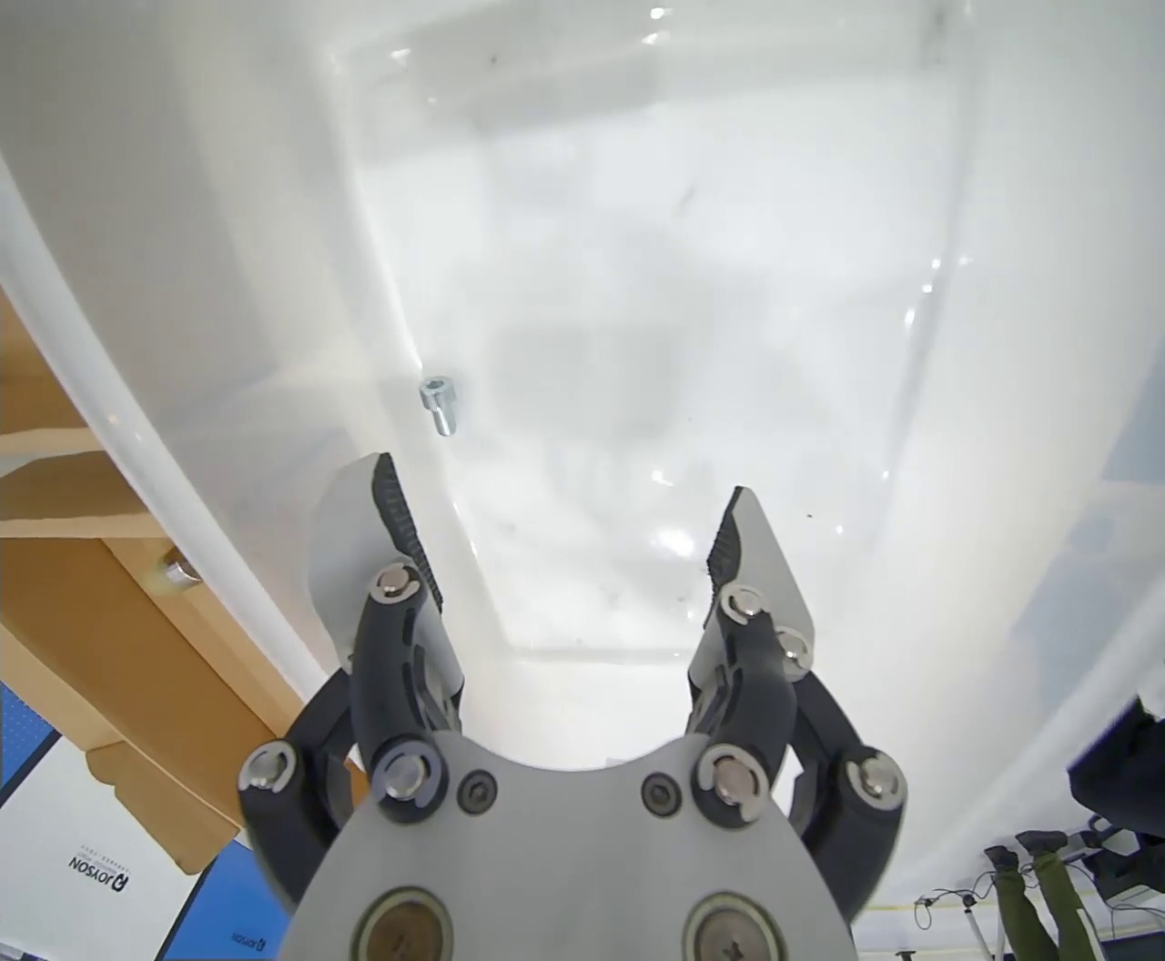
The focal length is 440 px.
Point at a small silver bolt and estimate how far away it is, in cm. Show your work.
Pixel: (440, 404)
Edges: (434, 377), (447, 436)
Span in the image = √((447 − 434)² + (436 − 377)²) = 60 px
Actual span ≈ 2.3 cm
Distance = focal length × actual span ÷ span in the image = 440 × 2.3 ÷ 60 = 16.9 cm
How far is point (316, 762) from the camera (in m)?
0.073
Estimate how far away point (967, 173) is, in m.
0.108
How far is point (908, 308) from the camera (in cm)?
12.8
